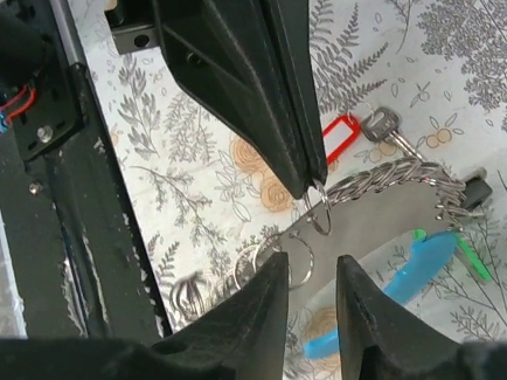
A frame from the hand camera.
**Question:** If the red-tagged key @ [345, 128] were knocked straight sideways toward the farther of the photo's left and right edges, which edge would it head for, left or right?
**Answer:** Left.

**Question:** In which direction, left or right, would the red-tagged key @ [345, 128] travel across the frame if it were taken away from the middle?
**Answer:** Right.

